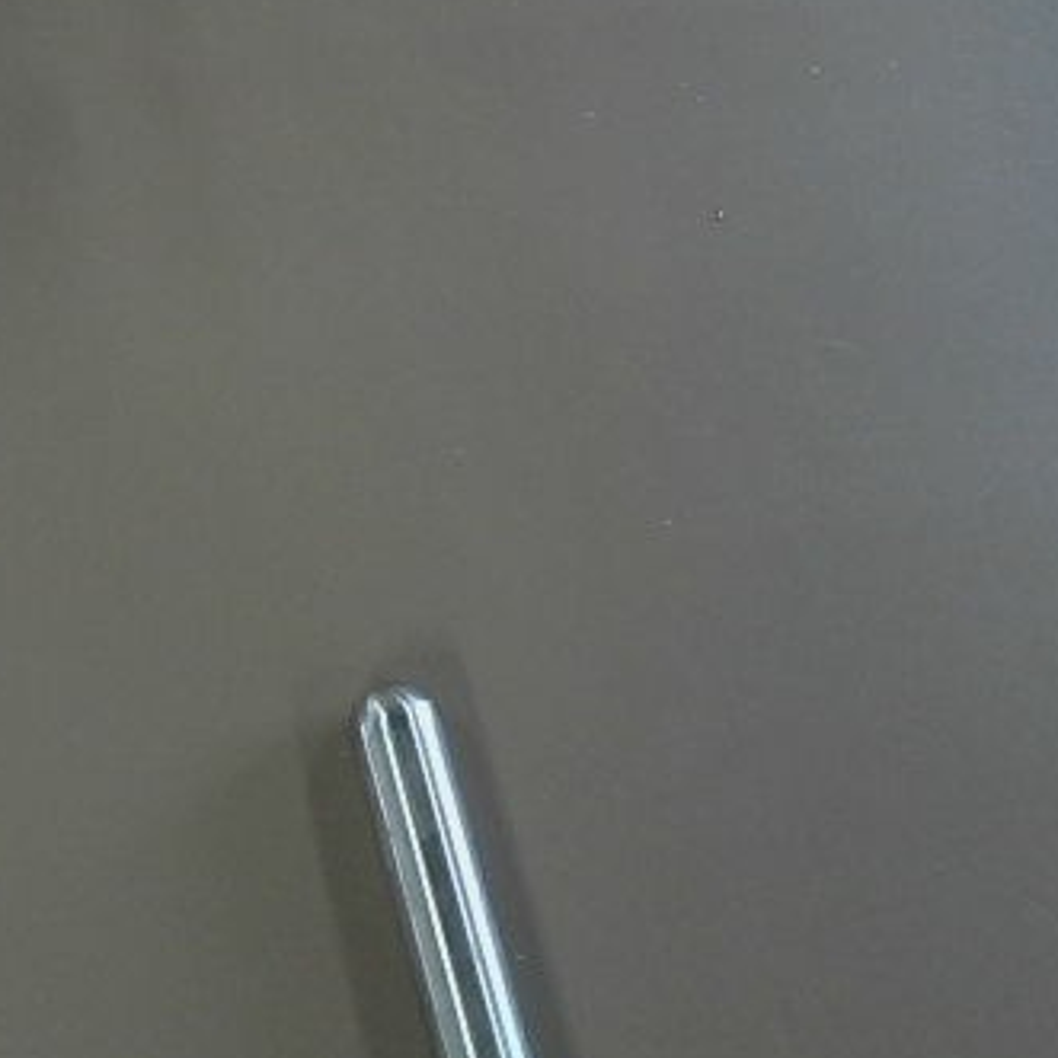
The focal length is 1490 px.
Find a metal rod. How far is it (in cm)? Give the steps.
Location: (433, 864)
Opposite edges: (403, 913), (484, 891)
Size in pixels = √((484 − 403)² + (913 − 891)²) = 84 px
Physical size ≈ 2.1 cm
Distance = focal length × physical size / size in pixels = 1490 × 2.1 / 84 = 37.2 cm
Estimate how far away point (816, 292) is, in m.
0.442
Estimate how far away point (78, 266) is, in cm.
41.7
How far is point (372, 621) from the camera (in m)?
0.402
